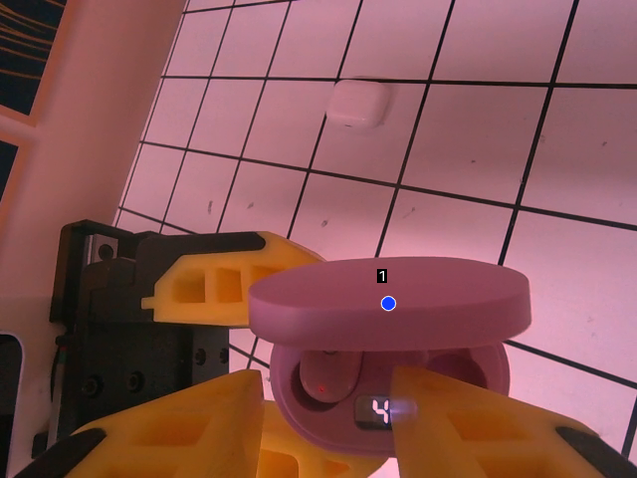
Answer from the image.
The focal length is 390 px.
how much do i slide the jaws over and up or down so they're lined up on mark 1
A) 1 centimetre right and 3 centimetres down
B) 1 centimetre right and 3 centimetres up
B) 1 centimetre right and 3 centimetres up

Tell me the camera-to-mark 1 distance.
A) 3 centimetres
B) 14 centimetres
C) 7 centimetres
C) 7 centimetres

